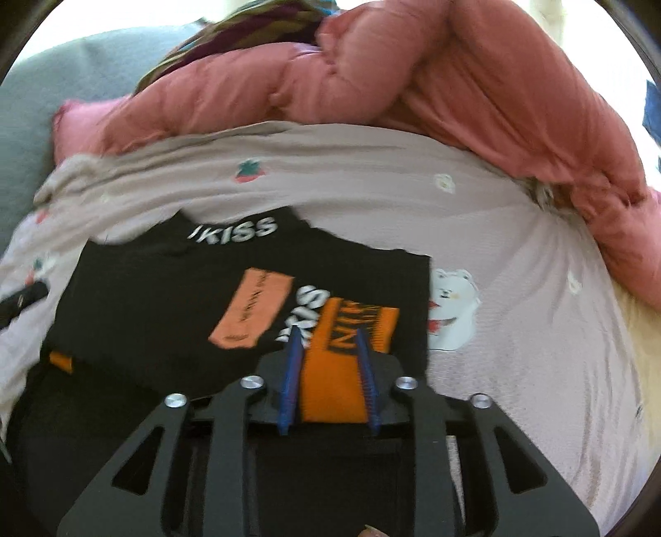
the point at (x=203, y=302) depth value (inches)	7.4
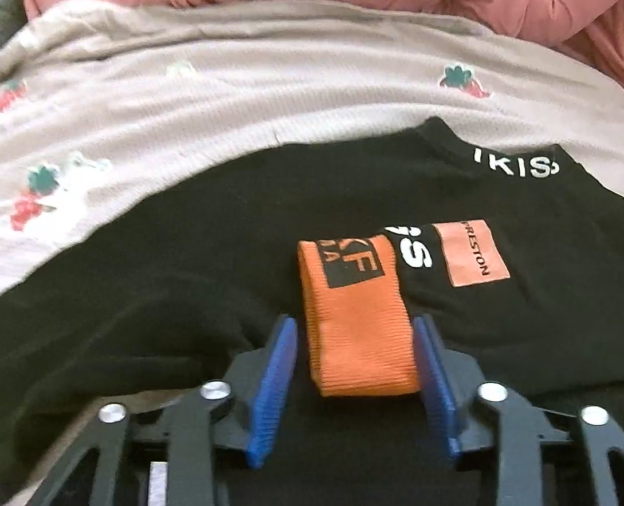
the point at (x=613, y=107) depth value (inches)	13.2
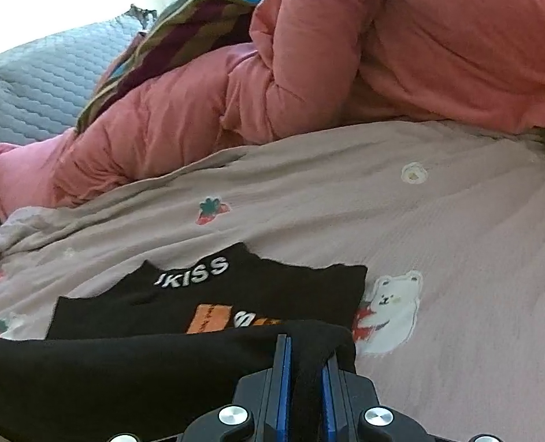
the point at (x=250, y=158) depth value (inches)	22.1
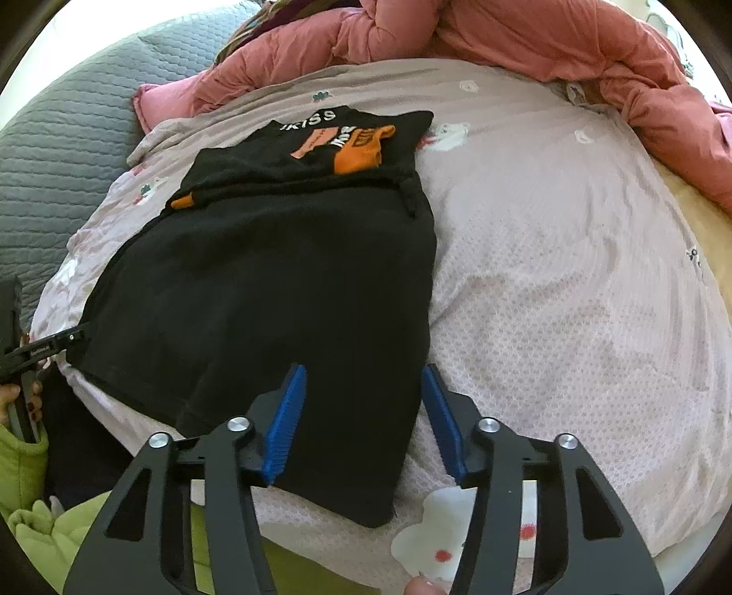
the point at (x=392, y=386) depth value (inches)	5.0
